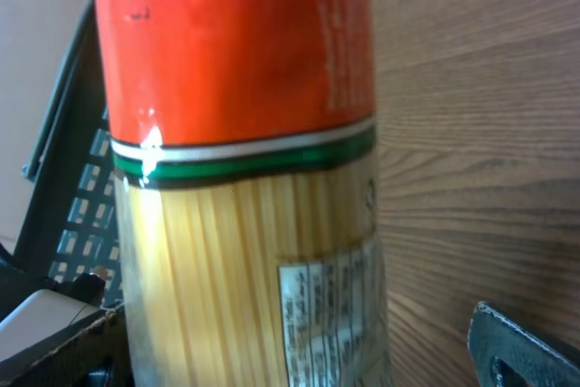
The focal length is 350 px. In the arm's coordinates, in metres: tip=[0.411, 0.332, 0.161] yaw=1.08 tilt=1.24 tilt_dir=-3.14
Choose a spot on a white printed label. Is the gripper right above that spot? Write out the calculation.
White printed label: at (332, 313)
Spot straight below the gripper: (566, 362)
Offset right in the picture ≈ 0.029 m (measured parallel to the ground, though from here the point appears left of the landing spot)
Offset up in the picture ≈ -0.005 m (measured parallel to the ground, though from here the point appears above the landing spot)
Picture right, in the arm's axes = (cos(yaw), sin(yaw)) = (cos(1.08), sin(1.08)) = (0.471, 0.882)
Picture up, in the arm's axes = (-sin(yaw), cos(yaw)) = (-0.882, 0.471)
Move = offset right × picture right + offset up × picture up = 0.029 × (0.471, 0.882) + (-0.005) × (-0.882, 0.471) = (0.018, 0.023) m
Target = tip + move = (0.411, 0.332) + (0.018, 0.023) = (0.429, 0.355) m
Length of the move = √(0.018² + 0.023²) = 0.029 m
Lined up (within 0.02 m)? 0.029 ≥ 0.02, so no
